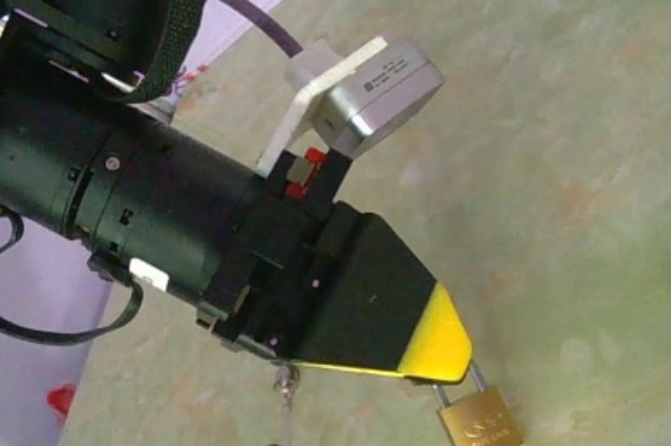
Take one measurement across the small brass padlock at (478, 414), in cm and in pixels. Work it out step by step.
Real span ≈ 2.5 cm
Opposite edges: (445, 430), (504, 402)
Span in pixels = sqrt((504 - 445)^2 + (430 - 402)^2) = 65 px
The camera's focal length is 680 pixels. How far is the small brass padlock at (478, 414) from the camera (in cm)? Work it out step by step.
Depth = focal length * real span / span in pixels = 680 * 2.5 / 65 = 26.2 cm
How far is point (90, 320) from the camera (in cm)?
84.9
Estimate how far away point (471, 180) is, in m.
0.345
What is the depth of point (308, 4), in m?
0.642
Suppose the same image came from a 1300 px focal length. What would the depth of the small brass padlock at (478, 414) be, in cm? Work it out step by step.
Depth = focal length * real span / span in pixels = 1300 * 2.5 / 65 = 50.0 cm
